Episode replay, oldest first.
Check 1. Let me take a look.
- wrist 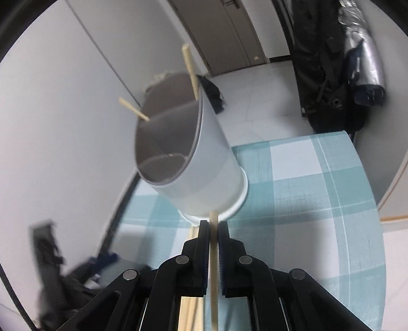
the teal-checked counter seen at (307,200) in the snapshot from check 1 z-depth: 18.4 cm
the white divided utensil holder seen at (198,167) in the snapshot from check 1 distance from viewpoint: 16.1 cm
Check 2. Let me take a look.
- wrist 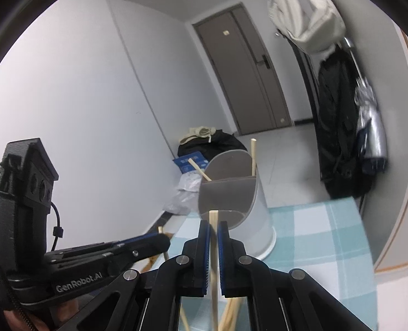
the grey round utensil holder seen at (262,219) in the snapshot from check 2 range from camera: 23.6 cm
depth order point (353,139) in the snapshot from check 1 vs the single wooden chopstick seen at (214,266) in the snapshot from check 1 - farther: point (353,139) in the snapshot from check 1
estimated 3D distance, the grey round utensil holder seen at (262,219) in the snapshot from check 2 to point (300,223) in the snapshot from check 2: 12.3 cm
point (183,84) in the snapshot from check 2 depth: 178.1 cm
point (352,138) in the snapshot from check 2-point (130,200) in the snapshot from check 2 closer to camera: point (352,138) in the snapshot from check 2
